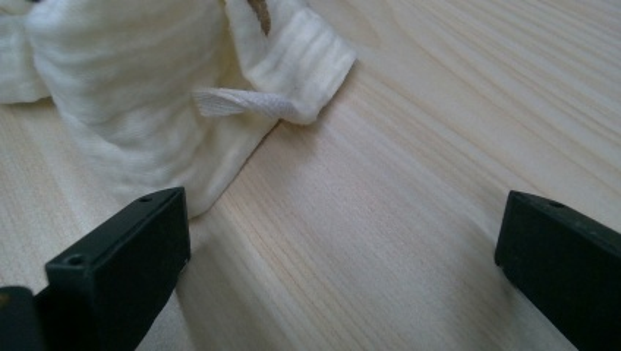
Out of the spot at [506, 250] and the spot at [429, 177], closest to the camera is the spot at [506, 250].
Out of the spot at [492, 237] and the spot at [545, 221], closest to the camera is the spot at [545, 221].
Out of the spot at [425, 256] and the spot at [76, 253], closest to the camera is the spot at [76, 253].
In the real scene, the spot at [429, 177] and the spot at [506, 250] are separated by 3.4 cm, point to point.
The camera sees the spot at [41, 101] at a depth of 12.7 cm.
